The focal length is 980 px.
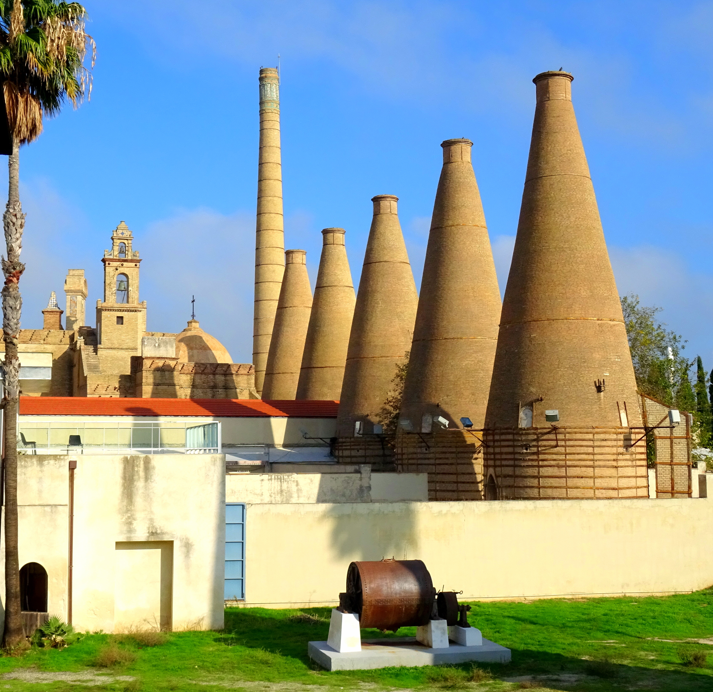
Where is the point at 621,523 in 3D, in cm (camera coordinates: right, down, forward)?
(505, 338, 1877)

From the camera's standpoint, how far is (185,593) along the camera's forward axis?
589 inches

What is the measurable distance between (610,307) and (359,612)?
11388 millimetres

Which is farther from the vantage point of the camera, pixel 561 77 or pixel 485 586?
pixel 561 77

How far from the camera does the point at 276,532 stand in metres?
17.1

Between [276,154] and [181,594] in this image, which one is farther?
[276,154]

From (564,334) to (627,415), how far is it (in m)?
2.18

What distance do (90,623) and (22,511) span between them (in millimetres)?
1948

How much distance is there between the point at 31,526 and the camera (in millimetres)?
14406

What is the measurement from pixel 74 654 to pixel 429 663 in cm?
477

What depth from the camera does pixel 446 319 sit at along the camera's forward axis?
25.3 meters

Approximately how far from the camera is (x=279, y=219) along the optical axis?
49844 millimetres

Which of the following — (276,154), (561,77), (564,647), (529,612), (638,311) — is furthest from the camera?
(276,154)

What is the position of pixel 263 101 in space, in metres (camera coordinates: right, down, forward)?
(-4.91, -12.93, 52.00)

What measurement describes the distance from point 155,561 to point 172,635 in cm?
116

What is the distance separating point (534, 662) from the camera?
1270 cm

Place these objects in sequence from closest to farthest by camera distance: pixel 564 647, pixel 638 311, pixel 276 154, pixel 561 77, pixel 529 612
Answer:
pixel 564 647 < pixel 529 612 < pixel 561 77 < pixel 638 311 < pixel 276 154

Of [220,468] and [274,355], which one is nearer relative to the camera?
[220,468]

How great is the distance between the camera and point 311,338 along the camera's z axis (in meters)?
34.5

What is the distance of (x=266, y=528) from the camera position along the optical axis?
17.0 metres

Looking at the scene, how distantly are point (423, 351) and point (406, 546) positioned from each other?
8619 mm

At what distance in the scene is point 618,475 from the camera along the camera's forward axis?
20.7 meters

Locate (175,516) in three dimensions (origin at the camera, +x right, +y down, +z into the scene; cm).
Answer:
(-276, 261, 1501)
